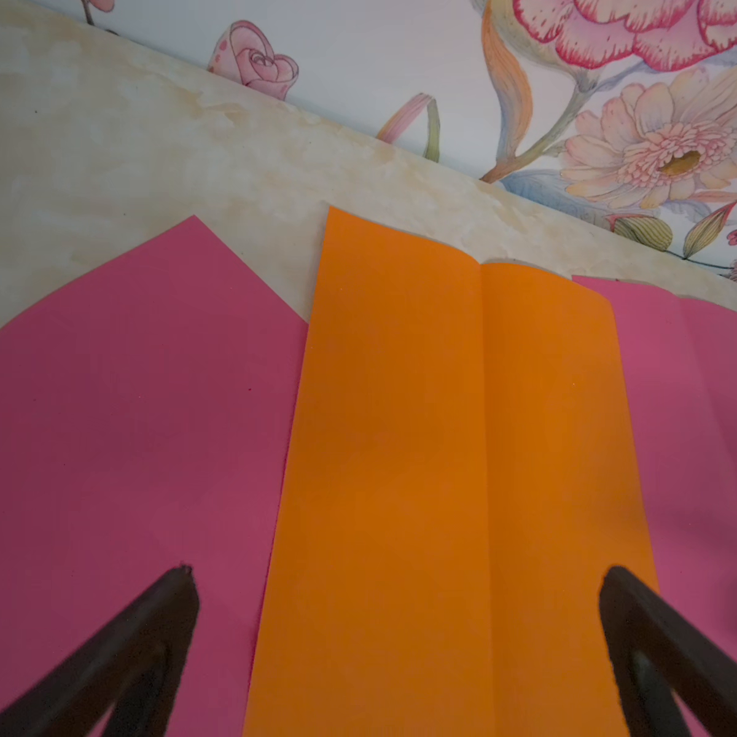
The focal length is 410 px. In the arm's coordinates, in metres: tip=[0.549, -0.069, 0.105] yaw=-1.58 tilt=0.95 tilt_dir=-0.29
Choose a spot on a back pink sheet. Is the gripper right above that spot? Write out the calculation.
Back pink sheet: pixel (83, 462)
Spot straight below the gripper: (323, 580)
Gap right in the image ≈ -0.094 m
Gap up in the image ≈ 0.039 m
Image right, in the arm's axes = (cos(yaw), sin(yaw)) = (cos(-1.58), sin(-1.58)) = (-0.009, -1.000)
Image up, in the arm's axes = (-sin(yaw), cos(yaw)) = (1.000, -0.009)
Move = gap right × image right + gap up × image up = -0.094 × (-0.009, -1.000) + 0.039 × (1.000, -0.009) = (0.040, 0.094) m
Goal = tip + move = (0.549, -0.069) + (0.040, 0.094) = (0.589, 0.025) m
Distance to move = √(0.040² + 0.094²) = 0.102 m
Lined up (within 0.02 m)? 0.102 ≥ 0.02, so no
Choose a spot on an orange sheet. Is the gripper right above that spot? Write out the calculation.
Orange sheet: pixel (451, 535)
Spot straight below the gripper: (323, 580)
Gap right in the image ≈ 0.060 m
Gap up in the image ≈ 0.017 m
Image right, in the arm's axes = (cos(yaw), sin(yaw)) = (cos(-1.58), sin(-1.58)) = (-0.009, -1.000)
Image up, in the arm's axes = (-sin(yaw), cos(yaw)) = (1.000, -0.009)
Move = gap right × image right + gap up × image up = 0.060 × (-0.009, -1.000) + 0.017 × (1.000, -0.009) = (0.016, -0.060) m
Goal = tip + move = (0.549, -0.069) + (0.016, -0.060) = (0.565, -0.129) m
Distance to move = √(0.016² + (-0.060)²) = 0.062 m
Lined up (within 0.02 m)? 0.062 ≥ 0.02, so no
